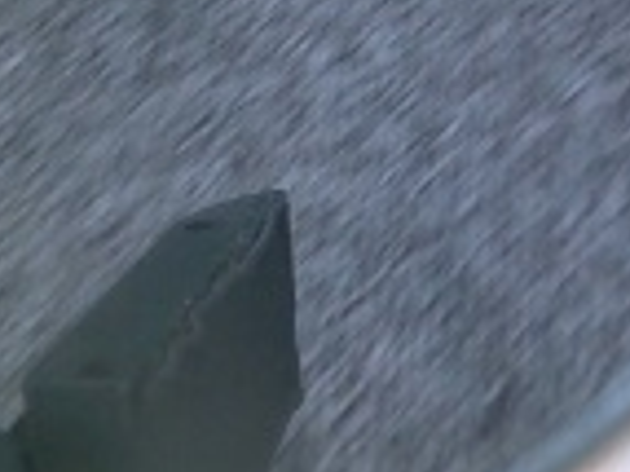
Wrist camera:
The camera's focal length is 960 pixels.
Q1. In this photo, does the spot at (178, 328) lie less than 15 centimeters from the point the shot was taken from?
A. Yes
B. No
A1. A

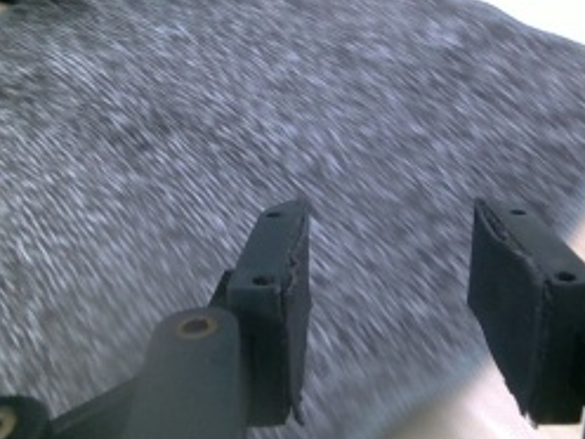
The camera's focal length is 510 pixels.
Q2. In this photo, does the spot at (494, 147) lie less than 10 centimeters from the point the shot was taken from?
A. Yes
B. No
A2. B

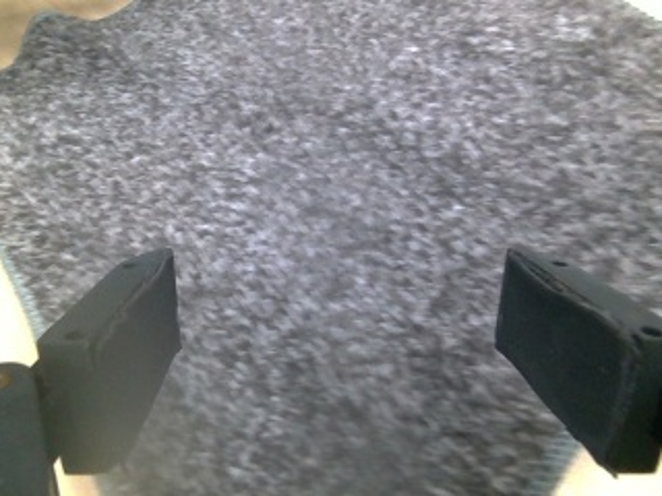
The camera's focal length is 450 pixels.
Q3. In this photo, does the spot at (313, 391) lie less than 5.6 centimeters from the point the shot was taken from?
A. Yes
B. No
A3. B

